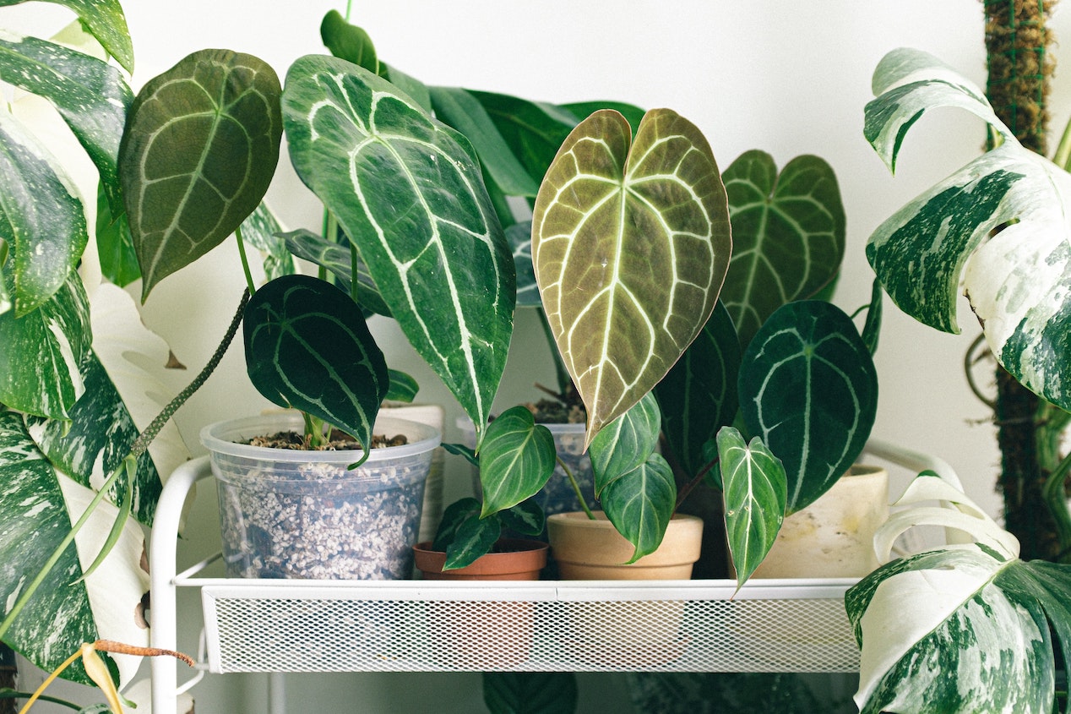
the terracotta pot near column 614, row 550 depth estimate	24.1 inches
less depth (the spot at column 1016, row 110 vs the anthurium leaf near column 408, row 216)	the anthurium leaf near column 408, row 216
the white metal cart near column 497, row 614 distance from viewpoint	23.3 inches
